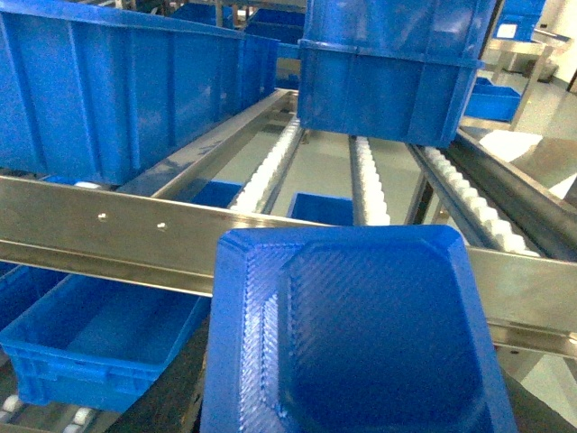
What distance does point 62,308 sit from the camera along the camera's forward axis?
2.590 ft

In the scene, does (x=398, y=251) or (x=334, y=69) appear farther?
(x=334, y=69)

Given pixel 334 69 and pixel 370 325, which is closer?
pixel 370 325

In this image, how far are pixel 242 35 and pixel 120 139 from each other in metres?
0.432

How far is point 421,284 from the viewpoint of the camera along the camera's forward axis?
0.065m

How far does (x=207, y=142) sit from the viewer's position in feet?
1.675

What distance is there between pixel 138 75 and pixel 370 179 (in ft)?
1.087

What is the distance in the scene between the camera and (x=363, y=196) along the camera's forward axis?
1.595ft

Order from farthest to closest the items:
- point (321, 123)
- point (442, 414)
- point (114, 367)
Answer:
point (321, 123) → point (114, 367) → point (442, 414)

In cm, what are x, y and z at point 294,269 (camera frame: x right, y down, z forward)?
(0.0, 0.8, 6.7)

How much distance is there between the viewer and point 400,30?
667 mm

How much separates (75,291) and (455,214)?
2.648 ft

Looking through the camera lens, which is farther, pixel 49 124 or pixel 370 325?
pixel 49 124

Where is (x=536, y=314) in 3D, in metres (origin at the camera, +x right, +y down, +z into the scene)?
(0.224, 0.083, 0.338)

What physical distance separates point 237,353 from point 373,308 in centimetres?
2.5

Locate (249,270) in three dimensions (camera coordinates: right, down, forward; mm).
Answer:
(-9, 8, 68)

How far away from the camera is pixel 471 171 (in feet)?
2.251

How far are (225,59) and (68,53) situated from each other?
0.368m

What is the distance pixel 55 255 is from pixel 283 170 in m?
0.320

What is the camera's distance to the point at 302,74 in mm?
718

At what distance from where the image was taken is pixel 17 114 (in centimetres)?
36.0

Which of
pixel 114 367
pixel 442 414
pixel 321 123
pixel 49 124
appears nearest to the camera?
pixel 442 414

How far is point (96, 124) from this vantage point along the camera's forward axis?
0.362 metres
